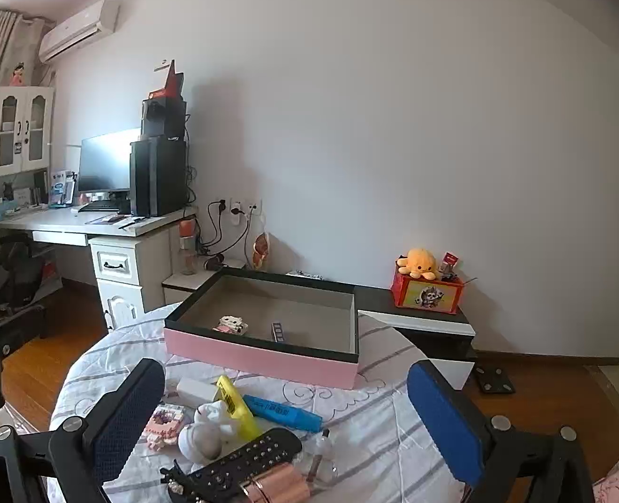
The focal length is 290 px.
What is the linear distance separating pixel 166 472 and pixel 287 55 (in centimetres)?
159.9

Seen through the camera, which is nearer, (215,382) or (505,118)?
(215,382)

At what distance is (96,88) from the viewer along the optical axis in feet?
4.45

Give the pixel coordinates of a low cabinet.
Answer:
(421, 320)

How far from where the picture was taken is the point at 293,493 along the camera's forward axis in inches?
7.08

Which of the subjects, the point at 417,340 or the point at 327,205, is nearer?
the point at 417,340

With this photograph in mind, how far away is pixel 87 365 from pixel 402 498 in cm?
43.4

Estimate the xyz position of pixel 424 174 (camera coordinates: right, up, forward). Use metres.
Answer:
(0.563, 0.385, 1.317)

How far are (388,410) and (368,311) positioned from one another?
0.92 m

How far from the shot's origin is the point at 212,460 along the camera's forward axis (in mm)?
214

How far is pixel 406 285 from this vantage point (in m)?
1.26

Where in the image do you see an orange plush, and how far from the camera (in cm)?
(418, 261), 124.8 cm

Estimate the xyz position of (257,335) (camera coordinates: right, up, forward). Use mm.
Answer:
(-83, -134, 446)

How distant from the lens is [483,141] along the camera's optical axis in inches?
48.52

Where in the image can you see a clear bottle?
(322, 455)

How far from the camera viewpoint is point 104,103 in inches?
54.35

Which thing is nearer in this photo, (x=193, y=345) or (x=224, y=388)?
(x=224, y=388)

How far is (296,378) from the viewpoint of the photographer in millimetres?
359

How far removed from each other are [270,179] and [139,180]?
635 mm

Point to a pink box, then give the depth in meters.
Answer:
[260,359], 0.358 meters

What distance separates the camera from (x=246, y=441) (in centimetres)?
25.2

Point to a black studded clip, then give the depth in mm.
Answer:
(237, 471), 208 mm

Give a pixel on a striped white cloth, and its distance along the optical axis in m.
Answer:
(384, 490), 0.205 m
